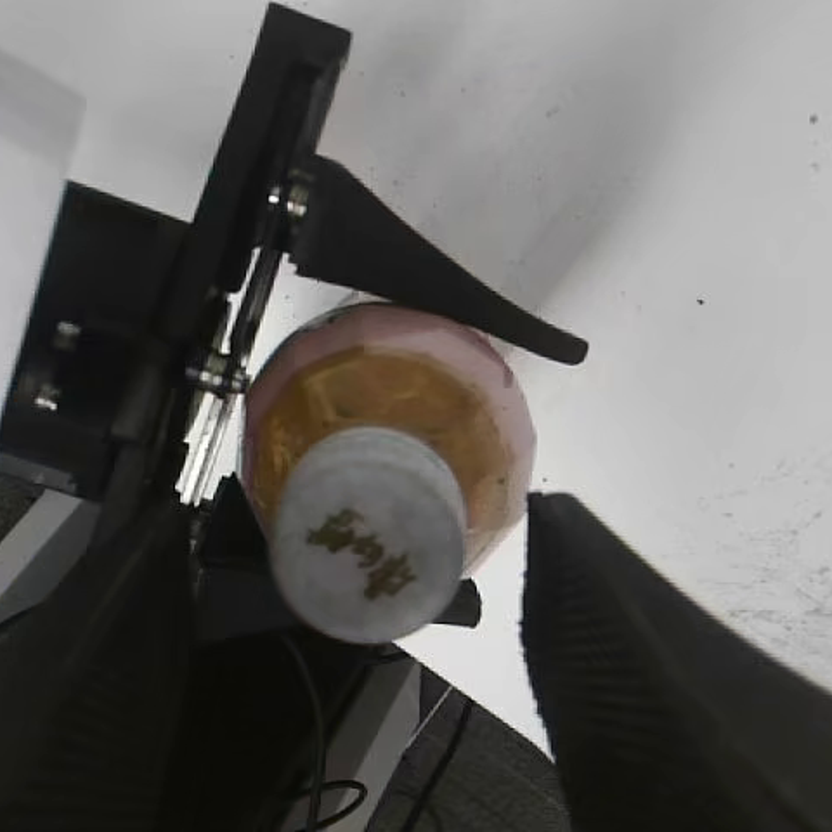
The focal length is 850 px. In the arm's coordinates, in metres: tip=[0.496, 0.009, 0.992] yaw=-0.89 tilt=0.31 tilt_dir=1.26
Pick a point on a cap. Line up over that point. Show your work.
Cap: at (368, 536)
Spot straight below the gripper: (360, 562)
Gap right in the image ≈ 0.001 m
Gap up in the image ≈ 0.004 m
Image right, in the arm's axes = (cos(yaw), sin(yaw)) = (cos(-0.89), sin(-0.89)) = (0.629, -0.777)
Image up, in the arm's axes = (-sin(yaw), cos(yaw)) = (0.777, 0.629)
Move = gap right × image right + gap up × image up = 0.001 × (0.629, -0.777) + 0.004 × (0.777, 0.629) = (0.004, 0.002) m
New position = tip + move = (0.496, 0.009) + (0.004, 0.002) = (0.500, 0.011) m
Distance to move = √(0.004² + 0.002²) = 0.004 m
Lined up before the move (within 0.02 m)? 0.004 < 0.02, so yes
